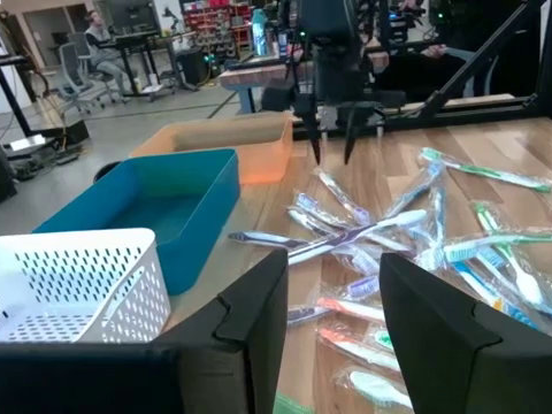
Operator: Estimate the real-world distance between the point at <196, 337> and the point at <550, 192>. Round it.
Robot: ~52 centimeters.
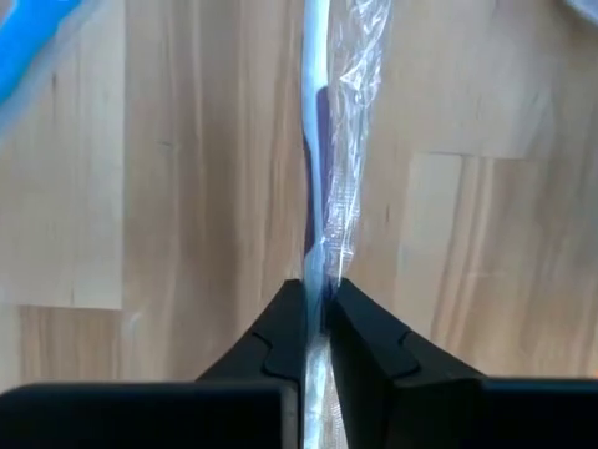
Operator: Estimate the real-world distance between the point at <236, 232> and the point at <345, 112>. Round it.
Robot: ~5 centimeters.
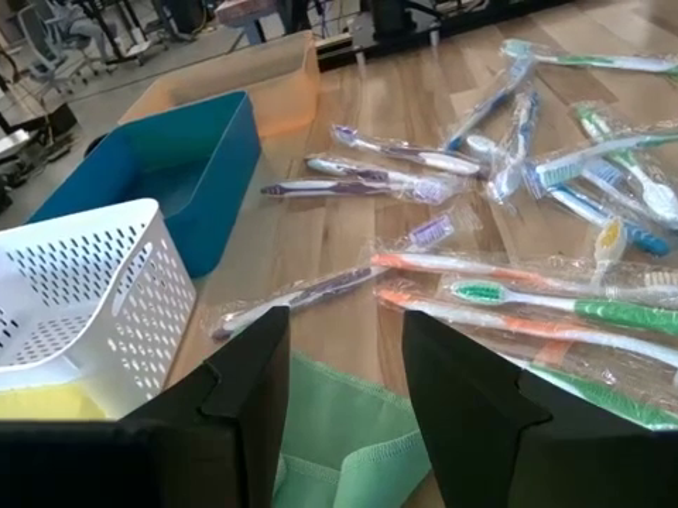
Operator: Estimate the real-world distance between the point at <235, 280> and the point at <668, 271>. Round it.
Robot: ~28 centimeters.
